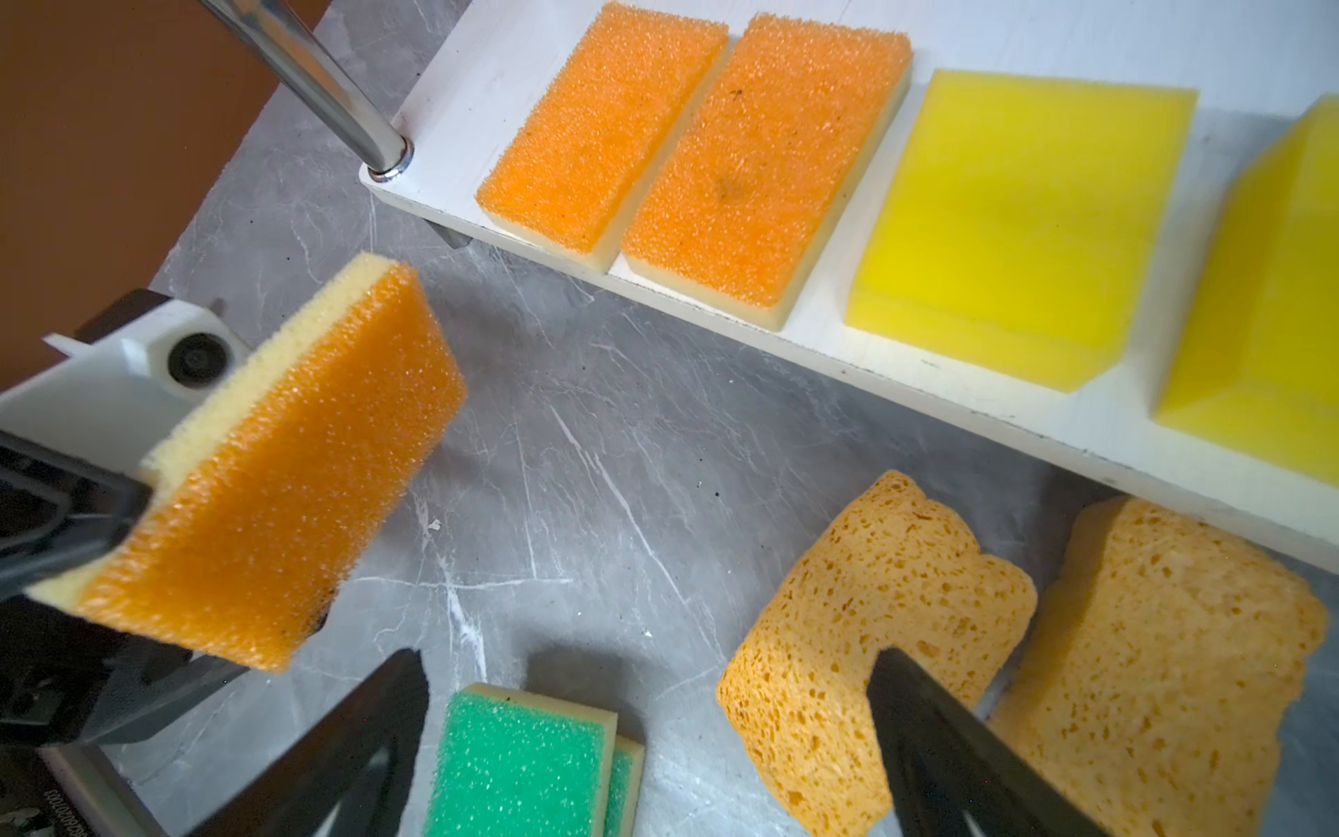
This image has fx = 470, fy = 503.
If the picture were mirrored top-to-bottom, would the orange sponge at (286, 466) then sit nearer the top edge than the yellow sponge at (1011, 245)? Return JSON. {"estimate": "yes"}
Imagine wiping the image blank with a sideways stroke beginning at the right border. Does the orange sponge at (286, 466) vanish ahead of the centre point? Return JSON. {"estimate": "no"}
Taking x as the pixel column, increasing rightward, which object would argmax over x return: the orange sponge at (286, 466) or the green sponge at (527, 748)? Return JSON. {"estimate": "the green sponge"}
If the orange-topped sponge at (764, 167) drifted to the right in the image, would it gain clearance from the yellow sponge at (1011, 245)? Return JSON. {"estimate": "no"}
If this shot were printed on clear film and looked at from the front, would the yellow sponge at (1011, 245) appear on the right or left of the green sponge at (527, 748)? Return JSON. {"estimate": "right"}
